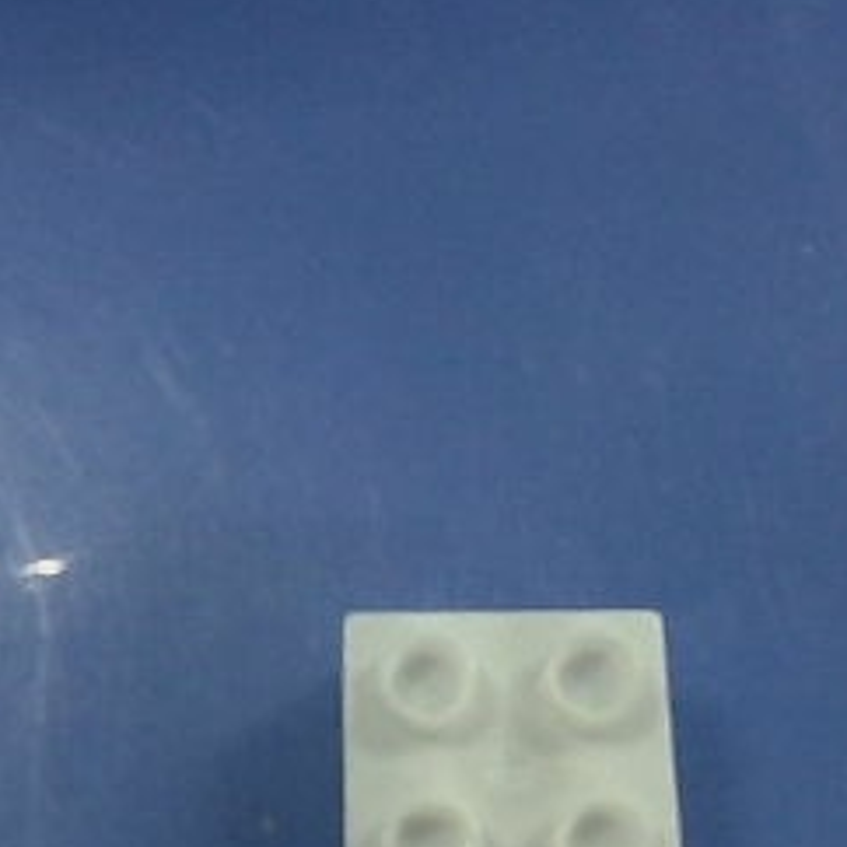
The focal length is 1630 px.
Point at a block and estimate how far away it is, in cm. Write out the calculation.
Position in the image: (509, 775)
Edges: (348, 777), (673, 777)
Span in pixels = 673 - 348 = 325 px
Physical span ≈ 3.1 cm
Depth = focal length × physical span / span in pixels = 1630 × 3.1 / 325 = 15.5 cm
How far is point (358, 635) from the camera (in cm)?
16.0
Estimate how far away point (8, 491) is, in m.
0.188
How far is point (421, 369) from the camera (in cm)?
19.5
